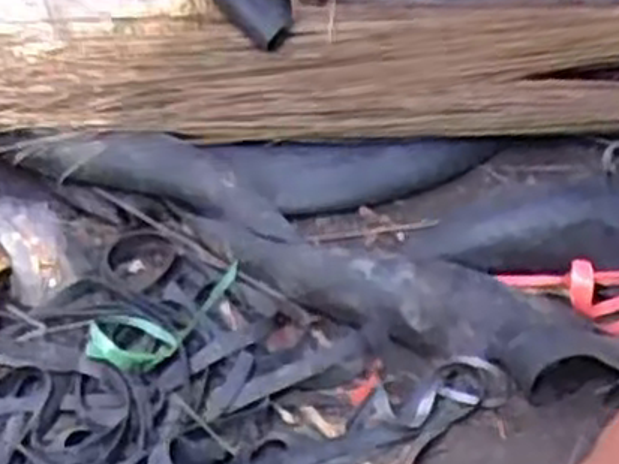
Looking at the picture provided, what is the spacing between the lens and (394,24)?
991 millimetres

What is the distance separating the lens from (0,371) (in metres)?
0.79

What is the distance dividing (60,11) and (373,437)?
50.0cm

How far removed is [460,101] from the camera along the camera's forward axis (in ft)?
3.12

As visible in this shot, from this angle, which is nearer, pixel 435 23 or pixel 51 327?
pixel 51 327

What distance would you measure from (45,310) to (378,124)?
0.32 meters

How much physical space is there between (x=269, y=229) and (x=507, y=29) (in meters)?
0.30

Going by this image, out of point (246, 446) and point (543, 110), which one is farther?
point (543, 110)

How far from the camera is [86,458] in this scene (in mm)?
706

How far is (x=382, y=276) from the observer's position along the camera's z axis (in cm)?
82.2

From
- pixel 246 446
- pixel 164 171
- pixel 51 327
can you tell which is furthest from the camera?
pixel 164 171

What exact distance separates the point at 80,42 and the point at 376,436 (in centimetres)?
46.3

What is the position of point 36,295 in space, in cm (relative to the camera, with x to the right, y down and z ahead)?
(-21.9, 5.1, 87.9)

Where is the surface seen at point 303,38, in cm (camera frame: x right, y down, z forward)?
(-0.5, -17.8, 97.7)

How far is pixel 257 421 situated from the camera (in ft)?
2.45

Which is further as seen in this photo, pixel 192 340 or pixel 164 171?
pixel 164 171

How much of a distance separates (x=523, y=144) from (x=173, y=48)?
13.04 inches

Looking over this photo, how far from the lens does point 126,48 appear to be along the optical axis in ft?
3.21

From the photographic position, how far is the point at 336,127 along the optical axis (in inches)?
37.36

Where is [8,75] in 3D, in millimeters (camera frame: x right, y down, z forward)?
(-265, -138, 953)

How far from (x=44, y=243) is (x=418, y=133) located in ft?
1.10

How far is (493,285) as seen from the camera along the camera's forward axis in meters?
0.83

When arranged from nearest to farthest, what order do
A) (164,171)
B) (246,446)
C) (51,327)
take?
1. (246,446)
2. (51,327)
3. (164,171)
